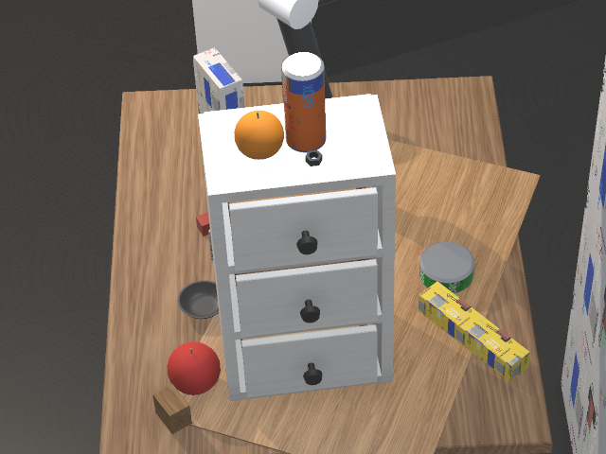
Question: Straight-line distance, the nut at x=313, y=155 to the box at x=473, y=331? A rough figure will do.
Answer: ~0.5 metres

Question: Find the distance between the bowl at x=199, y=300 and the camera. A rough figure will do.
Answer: ~2.6 metres

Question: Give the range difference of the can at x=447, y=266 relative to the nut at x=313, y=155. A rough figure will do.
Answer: ~0.4 metres

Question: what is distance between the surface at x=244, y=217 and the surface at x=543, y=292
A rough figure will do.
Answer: ~1.7 metres

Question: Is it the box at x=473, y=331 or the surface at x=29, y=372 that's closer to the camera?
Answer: the box at x=473, y=331

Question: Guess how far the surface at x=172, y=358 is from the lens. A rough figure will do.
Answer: ~2.4 metres

